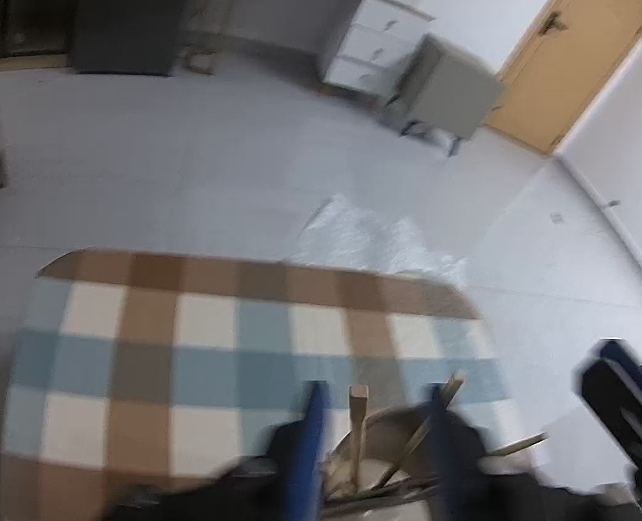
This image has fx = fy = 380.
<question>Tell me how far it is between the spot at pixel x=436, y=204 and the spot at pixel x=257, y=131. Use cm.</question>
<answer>Approximately 73.2cm.</answer>
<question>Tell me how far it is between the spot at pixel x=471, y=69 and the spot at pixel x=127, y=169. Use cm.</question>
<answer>Approximately 140.9cm.</answer>
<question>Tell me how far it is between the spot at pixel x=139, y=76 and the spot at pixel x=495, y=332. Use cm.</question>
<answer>Approximately 170.9cm.</answer>
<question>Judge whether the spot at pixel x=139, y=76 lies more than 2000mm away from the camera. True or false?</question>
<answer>False.</answer>
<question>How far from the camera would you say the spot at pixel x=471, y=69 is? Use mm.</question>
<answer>Approximately 1456mm.</answer>
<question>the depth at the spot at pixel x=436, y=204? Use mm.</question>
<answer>Approximately 1425mm.</answer>
